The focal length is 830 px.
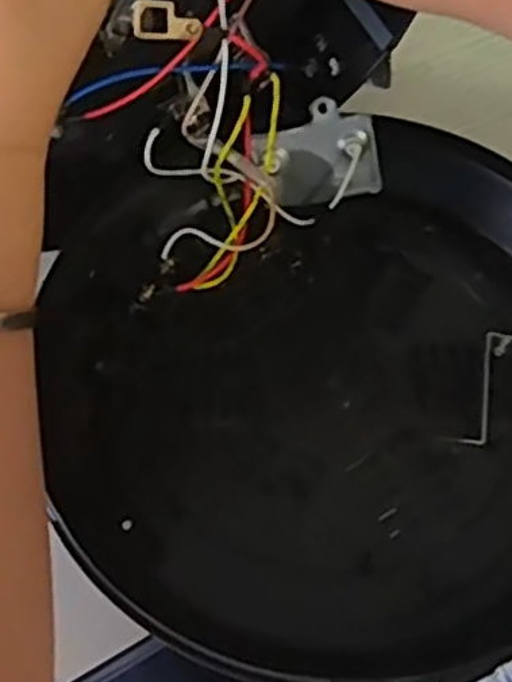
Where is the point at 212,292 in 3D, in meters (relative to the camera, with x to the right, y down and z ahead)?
(-0.021, -0.024, 0.395)

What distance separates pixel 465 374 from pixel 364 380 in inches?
1.77

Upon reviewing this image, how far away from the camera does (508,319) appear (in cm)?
38.6

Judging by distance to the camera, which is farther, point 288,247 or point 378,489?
point 288,247

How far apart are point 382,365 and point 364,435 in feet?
0.122

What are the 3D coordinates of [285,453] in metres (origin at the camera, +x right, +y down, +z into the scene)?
(0.013, 0.047, 0.356)

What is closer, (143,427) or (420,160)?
(143,427)

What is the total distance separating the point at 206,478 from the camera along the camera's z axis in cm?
35.4

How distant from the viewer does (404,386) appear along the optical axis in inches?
14.67

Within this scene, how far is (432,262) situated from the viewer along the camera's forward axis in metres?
0.402

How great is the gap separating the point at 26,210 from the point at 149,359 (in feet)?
0.462

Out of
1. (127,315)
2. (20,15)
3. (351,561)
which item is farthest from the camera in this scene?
(127,315)

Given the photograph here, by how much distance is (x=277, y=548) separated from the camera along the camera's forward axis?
1.107 feet

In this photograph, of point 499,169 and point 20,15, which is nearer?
point 20,15

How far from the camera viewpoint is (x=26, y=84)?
236 mm

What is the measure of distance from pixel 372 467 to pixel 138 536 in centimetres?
10.1

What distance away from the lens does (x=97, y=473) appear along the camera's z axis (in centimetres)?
35.9

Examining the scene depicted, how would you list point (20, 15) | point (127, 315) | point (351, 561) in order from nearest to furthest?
point (20, 15), point (351, 561), point (127, 315)

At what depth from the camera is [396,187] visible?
0.415 metres

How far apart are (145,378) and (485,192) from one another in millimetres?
184

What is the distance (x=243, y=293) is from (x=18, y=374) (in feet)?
0.537

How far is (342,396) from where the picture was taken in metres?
0.371

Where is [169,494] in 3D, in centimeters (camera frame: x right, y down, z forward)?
(-3.6, 6.4, 35.2)
